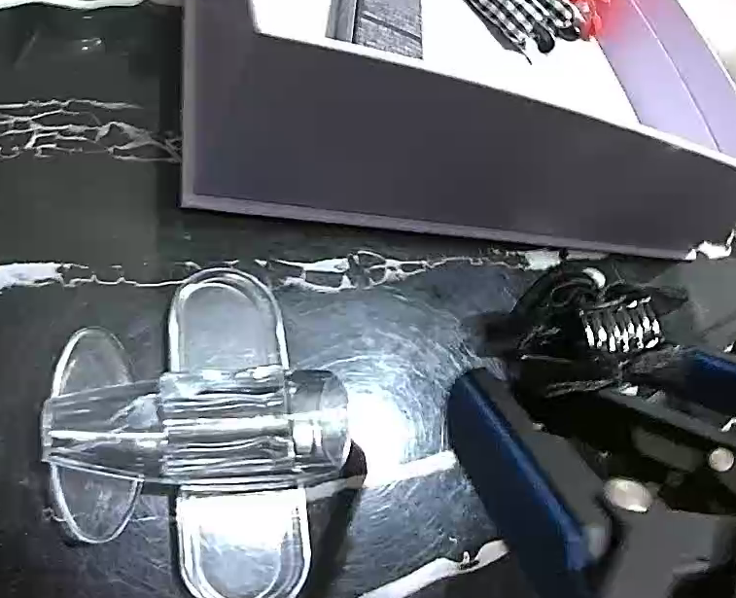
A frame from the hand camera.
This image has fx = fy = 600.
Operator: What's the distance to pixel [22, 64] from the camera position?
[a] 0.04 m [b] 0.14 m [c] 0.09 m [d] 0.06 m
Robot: b
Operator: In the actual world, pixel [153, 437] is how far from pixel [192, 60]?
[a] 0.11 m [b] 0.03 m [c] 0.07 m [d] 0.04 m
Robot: a
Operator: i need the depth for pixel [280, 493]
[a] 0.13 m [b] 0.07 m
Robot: a
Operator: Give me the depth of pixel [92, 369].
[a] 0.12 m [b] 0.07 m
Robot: a
